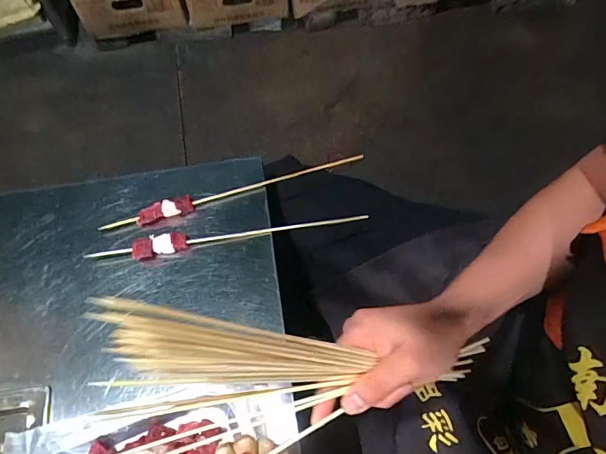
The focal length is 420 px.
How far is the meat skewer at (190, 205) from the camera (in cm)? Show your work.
Opposite edges: (98, 231), (361, 155)
Physical size ≈ 30.0 cm
Apparent size = √((361 - 98)² + (231 - 155)²) = 274 px
Distance from the camera = focal length · physical size / apparent size = 420 · 30.0 / 274 = 46.0 cm
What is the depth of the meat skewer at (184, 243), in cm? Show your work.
Opposite edges: (97, 259), (361, 214)
Physical size ≈ 27.9 cm
Apparent size = √((361 - 97)² + (259 - 214)²) = 268 px
Distance from the camera = focal length · physical size / apparent size = 420 · 27.9 / 268 = 43.7 cm
